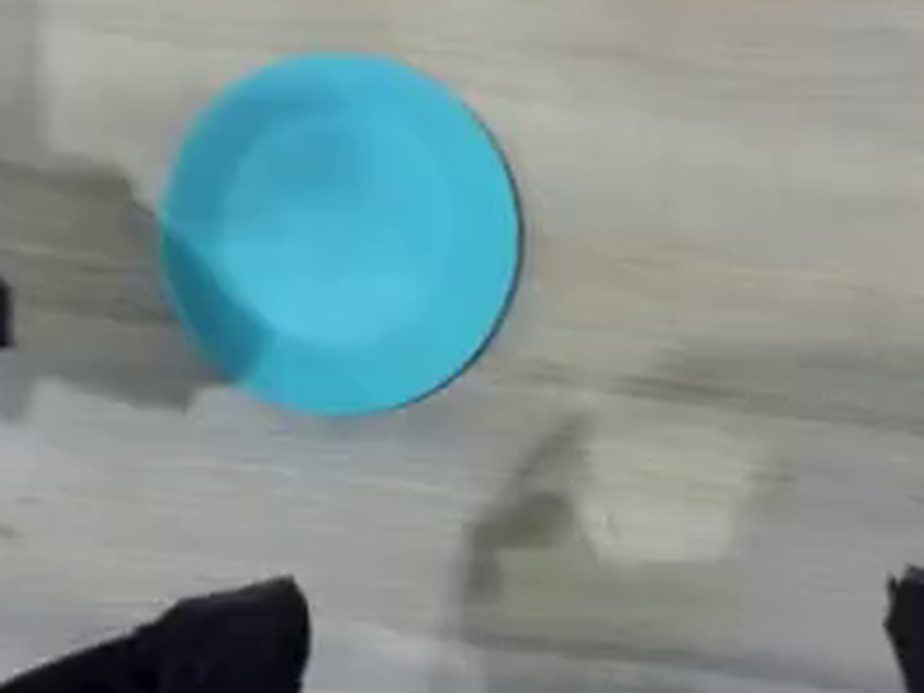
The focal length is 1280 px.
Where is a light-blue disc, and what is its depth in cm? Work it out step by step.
Location: (337, 201)
Edge pixels: (162, 236), (519, 236)
Size in pixels = 519 - 162 = 357 px
Real size ≈ 11.5 cm
Depth = focal length · real size / size in pixels = 1280 · 11.5 / 357 = 41.2 cm
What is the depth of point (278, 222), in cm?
41.3
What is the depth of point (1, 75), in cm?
41.5
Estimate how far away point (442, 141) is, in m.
0.409
